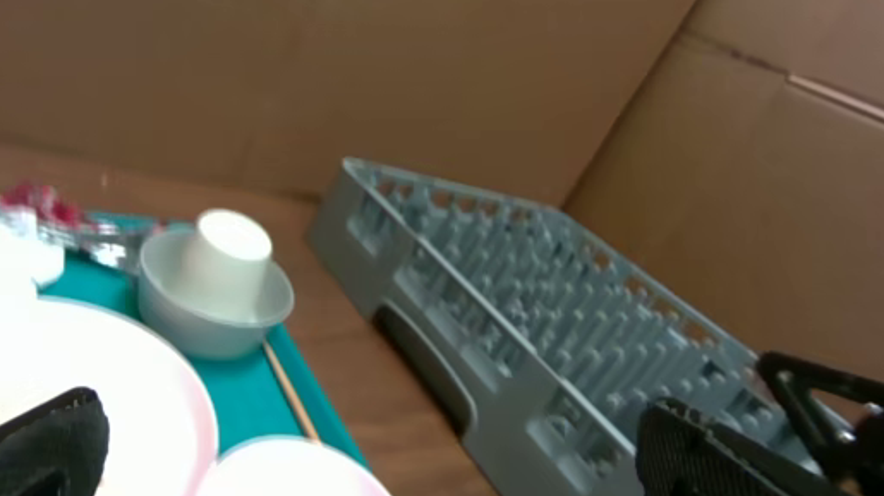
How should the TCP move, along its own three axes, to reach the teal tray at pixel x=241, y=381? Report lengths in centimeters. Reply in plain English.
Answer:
You'd move 9.7 cm to the left, 21.2 cm down and 24.2 cm forward.
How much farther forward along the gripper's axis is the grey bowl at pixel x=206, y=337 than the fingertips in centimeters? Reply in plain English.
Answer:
About 23.8 cm, forward only.
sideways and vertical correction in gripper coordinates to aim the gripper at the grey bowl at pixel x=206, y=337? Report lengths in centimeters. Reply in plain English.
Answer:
To center the grey bowl at pixel x=206, y=337 on the tool axis, the gripper moves 11.5 cm to the left and 16.8 cm down.
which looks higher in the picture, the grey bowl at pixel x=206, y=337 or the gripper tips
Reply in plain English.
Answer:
The grey bowl at pixel x=206, y=337 is higher in the picture.
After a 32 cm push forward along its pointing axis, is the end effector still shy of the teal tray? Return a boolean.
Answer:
false
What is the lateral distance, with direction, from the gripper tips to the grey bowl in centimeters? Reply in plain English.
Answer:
Approximately 11.5 cm to the left.
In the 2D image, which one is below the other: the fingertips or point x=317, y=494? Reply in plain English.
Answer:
Point x=317, y=494 appears below the fingertips in the 2D image.
